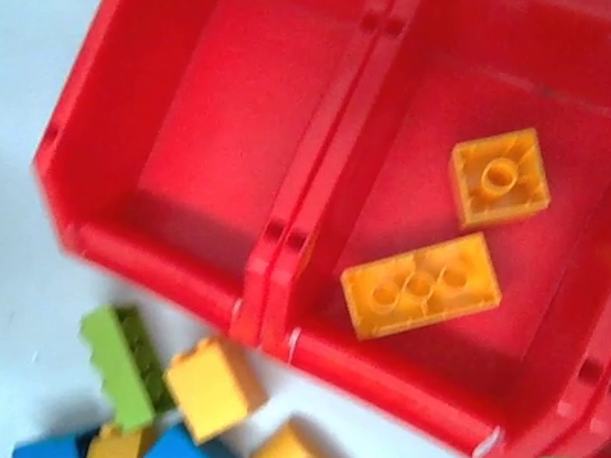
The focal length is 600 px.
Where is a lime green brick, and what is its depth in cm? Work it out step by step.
Position in the image: (121, 364)
Edges: (105, 304), (148, 424)
Apparent size = sqrt((148 - 105)^2 + (424 - 304)^2) = 127 px
Real size ≈ 6.5 cm
Depth = focal length * real size / apparent size = 600 * 6.5 / 127 = 30.7 cm
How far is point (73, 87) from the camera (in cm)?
26.3
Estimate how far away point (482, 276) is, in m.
0.27
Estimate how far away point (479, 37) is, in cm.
25.8
